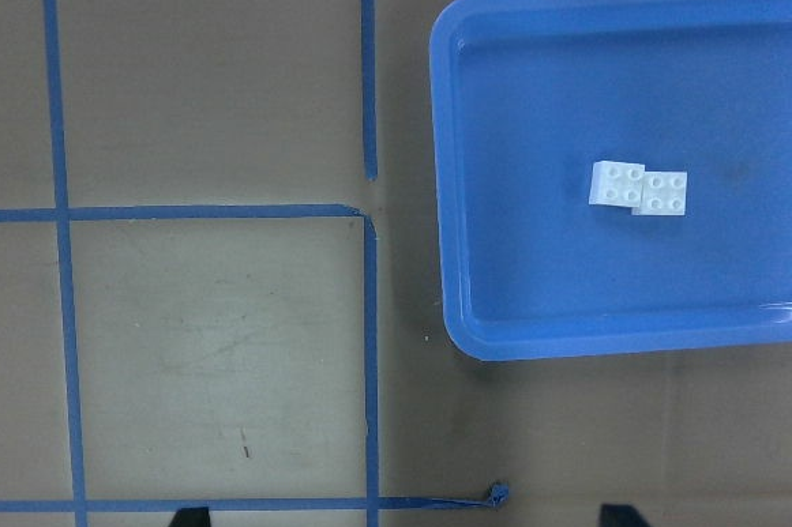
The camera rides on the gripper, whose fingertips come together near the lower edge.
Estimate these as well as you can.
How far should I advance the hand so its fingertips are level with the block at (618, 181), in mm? About 326 mm
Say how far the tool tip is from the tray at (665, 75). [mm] About 447 mm
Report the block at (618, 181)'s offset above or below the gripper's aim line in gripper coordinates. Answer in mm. 99 mm up
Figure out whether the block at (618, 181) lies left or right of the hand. Right
